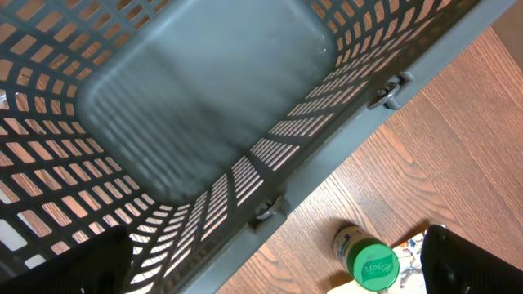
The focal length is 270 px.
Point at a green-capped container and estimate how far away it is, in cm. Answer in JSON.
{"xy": [368, 257], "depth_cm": 35.6}
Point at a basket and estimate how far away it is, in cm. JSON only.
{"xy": [189, 106], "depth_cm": 39.4}
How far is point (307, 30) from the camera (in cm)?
40.2
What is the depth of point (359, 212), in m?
0.44
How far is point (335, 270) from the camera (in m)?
0.44
